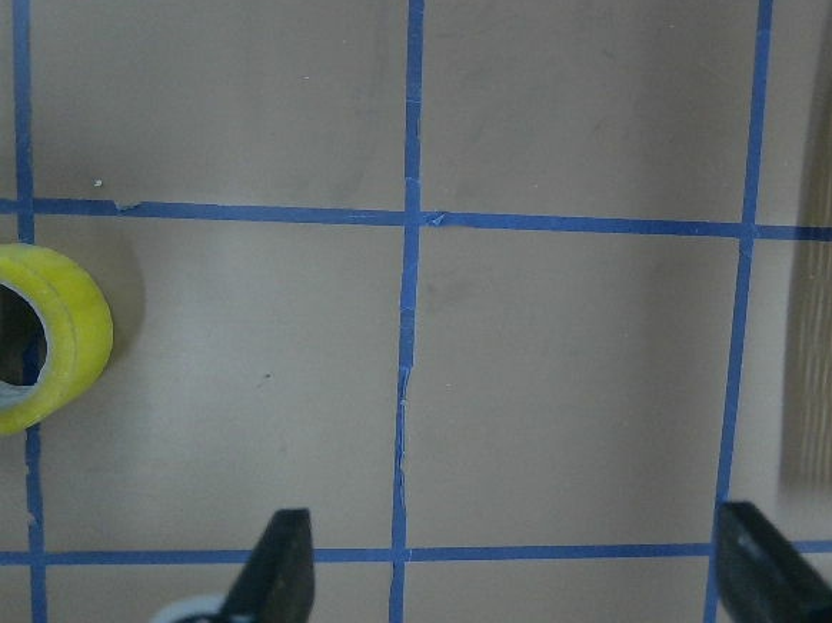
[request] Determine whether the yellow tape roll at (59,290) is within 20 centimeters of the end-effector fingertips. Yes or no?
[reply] no
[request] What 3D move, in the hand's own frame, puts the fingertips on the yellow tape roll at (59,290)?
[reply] 24.8 centimeters to the left, 3.1 centimeters up and 23.1 centimeters forward
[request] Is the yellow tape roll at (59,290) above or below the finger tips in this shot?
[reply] above
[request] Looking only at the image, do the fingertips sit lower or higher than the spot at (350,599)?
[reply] higher
